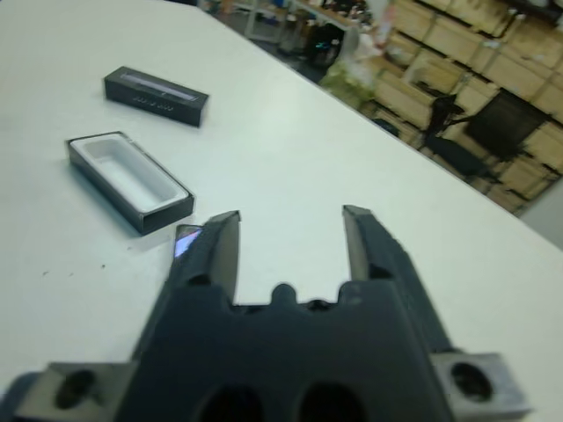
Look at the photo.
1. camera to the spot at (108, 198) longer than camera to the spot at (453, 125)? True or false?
False.
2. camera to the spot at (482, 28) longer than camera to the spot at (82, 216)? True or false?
True.
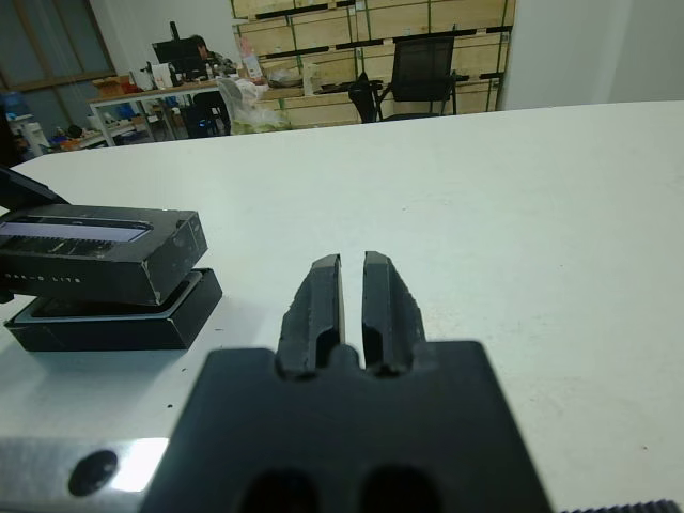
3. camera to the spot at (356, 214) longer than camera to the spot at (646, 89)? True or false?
False.
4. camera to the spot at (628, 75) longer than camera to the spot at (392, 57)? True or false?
False.
